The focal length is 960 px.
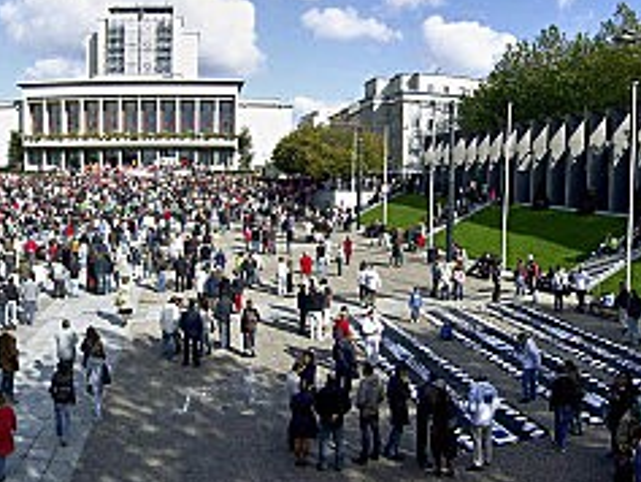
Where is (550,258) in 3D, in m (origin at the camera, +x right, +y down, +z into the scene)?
(8.84, 0.70, 38.86)

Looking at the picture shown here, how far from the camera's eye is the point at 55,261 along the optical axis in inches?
1222

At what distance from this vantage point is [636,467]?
36.9 feet

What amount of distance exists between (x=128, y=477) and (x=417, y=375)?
8.26m

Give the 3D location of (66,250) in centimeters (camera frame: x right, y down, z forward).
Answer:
(-812, 30, 2990)

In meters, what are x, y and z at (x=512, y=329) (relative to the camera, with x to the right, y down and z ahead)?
(4.81, 2.24, 25.21)

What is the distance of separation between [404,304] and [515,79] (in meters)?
45.7

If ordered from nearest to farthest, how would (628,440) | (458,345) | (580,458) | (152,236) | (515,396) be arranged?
(628,440) < (580,458) < (515,396) < (458,345) < (152,236)

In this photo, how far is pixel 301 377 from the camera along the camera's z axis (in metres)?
14.0

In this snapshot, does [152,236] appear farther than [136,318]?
Yes

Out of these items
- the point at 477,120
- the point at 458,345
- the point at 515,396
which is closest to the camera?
the point at 515,396

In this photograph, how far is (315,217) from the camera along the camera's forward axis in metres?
53.4

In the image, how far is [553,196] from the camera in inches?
2211

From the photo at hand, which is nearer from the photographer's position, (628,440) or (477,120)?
(628,440)

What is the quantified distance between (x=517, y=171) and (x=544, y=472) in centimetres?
4890

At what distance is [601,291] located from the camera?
30.6 m

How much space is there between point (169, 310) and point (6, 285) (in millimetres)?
5727

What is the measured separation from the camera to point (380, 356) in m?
20.8

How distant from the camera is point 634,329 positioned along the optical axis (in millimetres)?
22891

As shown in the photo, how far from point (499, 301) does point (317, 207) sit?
141 ft

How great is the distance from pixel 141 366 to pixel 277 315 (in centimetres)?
731

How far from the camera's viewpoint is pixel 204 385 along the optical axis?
1765 centimetres
